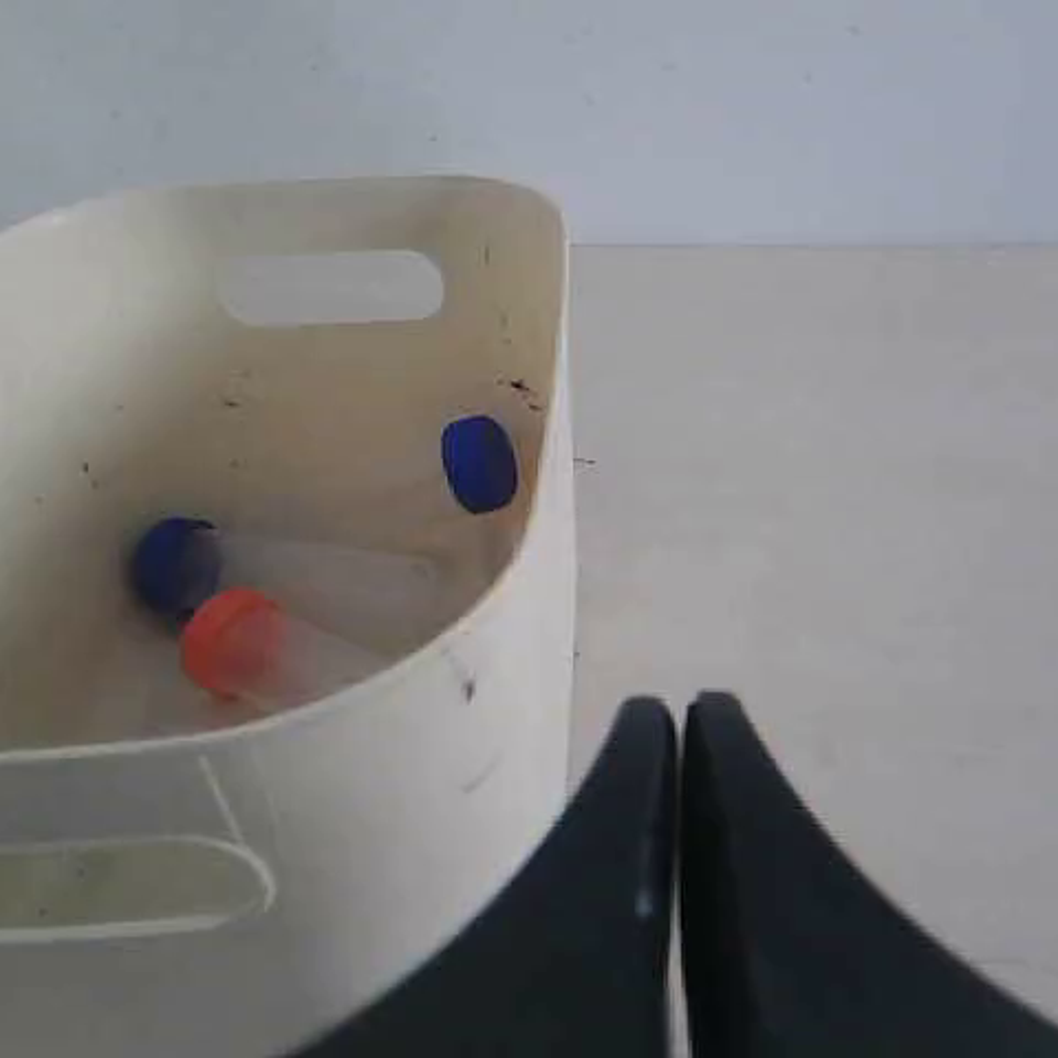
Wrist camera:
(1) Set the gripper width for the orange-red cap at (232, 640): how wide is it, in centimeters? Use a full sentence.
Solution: To grasp the orange-red cap at (232, 640), the gripper must open about 3.6 centimeters.
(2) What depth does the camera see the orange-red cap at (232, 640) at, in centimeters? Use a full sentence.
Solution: From the lens, the orange-red cap at (232, 640) is about 36.0 centimeters away.
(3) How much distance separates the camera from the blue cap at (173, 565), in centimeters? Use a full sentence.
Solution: In camera coordinates, the blue cap at (173, 565) has a depth of 39.0 centimeters.
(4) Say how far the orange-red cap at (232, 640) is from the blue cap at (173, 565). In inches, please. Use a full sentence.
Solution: The blue cap at (173, 565) lies at a distance from the orange-red cap at (232, 640) of about 2.0 inches.
